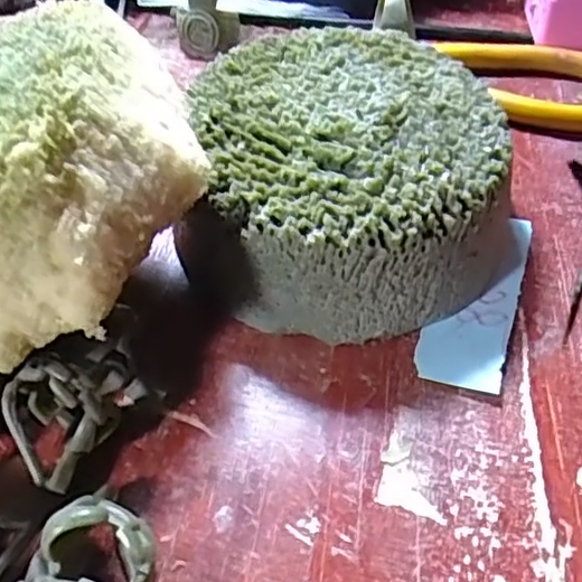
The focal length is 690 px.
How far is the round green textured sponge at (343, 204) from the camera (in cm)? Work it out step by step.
Edge pixels: (173, 233), (510, 233)
Actual size ≈ 10.7 cm
Apparent size = 510 - 173 = 337 px
Depth = focal length * actual size / apparent size = 690 * 10.7 / 337 = 21.9 cm
